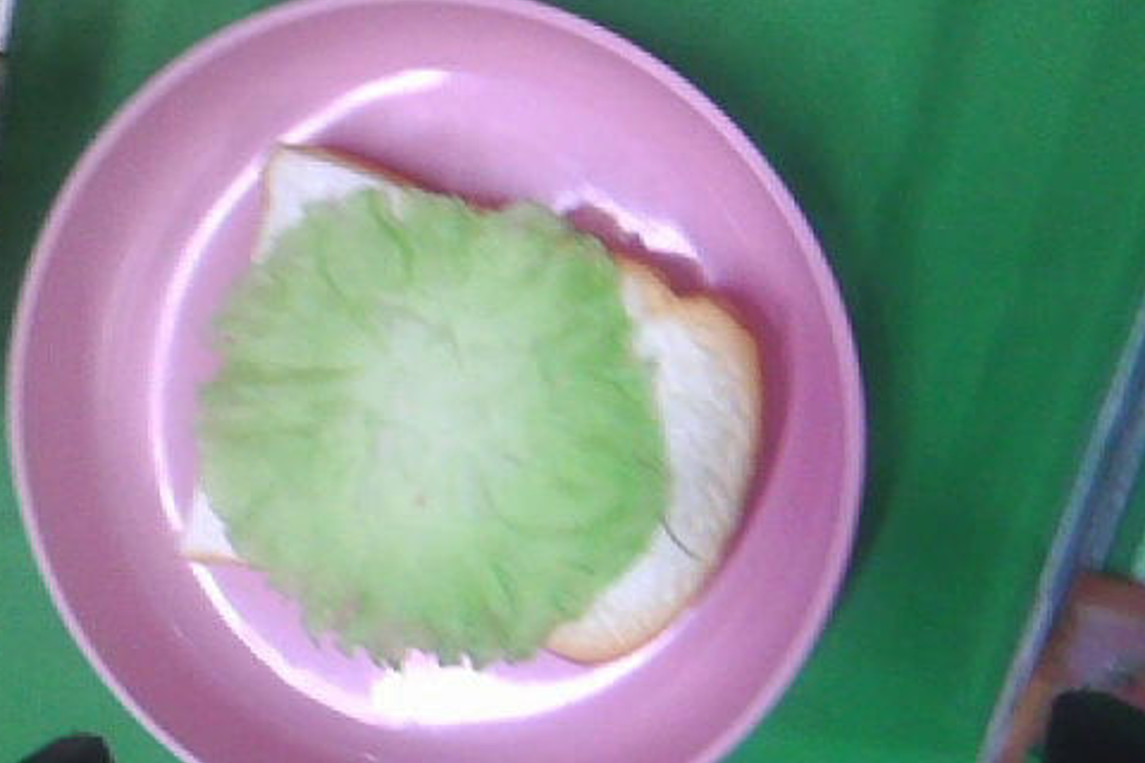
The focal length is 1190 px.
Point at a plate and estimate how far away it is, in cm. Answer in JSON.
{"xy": [490, 94], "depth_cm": 28.1}
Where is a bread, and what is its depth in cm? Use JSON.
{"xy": [695, 349], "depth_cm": 26.4}
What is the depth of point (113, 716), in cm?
34.2
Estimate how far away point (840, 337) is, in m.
0.24
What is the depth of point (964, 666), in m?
0.29
